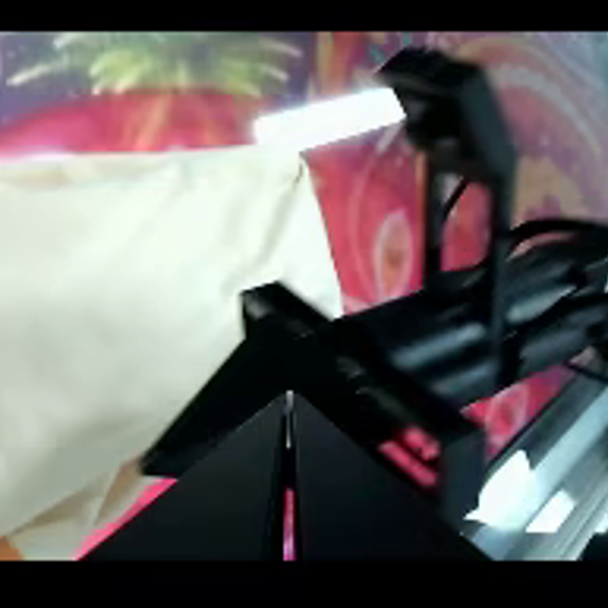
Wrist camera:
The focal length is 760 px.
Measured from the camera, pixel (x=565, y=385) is 0.864 metres away.
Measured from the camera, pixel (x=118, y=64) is 0.475 metres away.
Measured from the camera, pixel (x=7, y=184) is 0.397 metres away.
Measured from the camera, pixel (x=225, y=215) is 0.495 metres away.
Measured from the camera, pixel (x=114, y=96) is 0.469 metres away.
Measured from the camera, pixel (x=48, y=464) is 0.380 metres away.
